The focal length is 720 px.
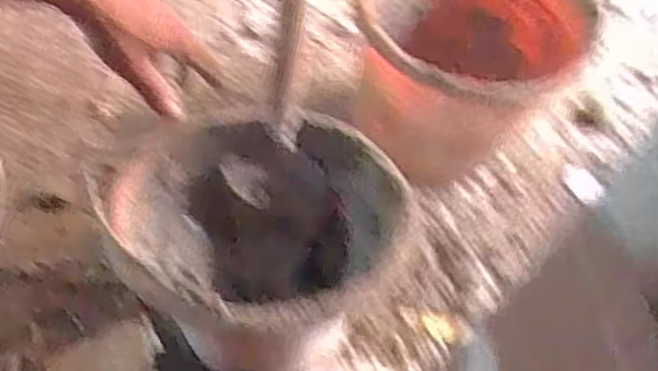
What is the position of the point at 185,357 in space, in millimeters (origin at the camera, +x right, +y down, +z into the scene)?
(-135, 162, 666)

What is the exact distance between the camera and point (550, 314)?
30.7 cm

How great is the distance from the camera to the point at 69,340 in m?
0.666

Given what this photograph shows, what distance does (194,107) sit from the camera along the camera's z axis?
25.74 inches

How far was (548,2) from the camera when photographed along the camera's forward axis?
2.918ft

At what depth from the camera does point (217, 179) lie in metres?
0.675

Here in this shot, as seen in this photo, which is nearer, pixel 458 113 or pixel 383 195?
pixel 383 195

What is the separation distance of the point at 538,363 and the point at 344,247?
1.269 feet

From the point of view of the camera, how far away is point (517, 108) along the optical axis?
28.38 inches

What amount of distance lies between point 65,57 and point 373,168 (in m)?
0.560

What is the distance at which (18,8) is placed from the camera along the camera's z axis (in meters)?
1.002

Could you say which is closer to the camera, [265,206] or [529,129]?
[265,206]

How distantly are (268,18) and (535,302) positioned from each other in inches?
33.24

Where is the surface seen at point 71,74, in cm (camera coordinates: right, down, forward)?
(-35.6, -15.4, 97.9)

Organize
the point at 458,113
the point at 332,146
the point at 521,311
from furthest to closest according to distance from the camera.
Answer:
1. the point at 458,113
2. the point at 332,146
3. the point at 521,311

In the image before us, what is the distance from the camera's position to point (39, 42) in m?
1.008

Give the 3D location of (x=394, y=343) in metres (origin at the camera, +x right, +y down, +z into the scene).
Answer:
(0.062, 0.149, 0.689)

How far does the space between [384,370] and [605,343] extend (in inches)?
16.14

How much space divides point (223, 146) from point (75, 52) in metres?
0.434

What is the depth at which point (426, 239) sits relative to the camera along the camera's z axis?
0.780 m

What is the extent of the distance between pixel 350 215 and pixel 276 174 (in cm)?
7.8

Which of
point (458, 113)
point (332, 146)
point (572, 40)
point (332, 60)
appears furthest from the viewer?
point (332, 60)

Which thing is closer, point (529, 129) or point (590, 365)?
point (590, 365)
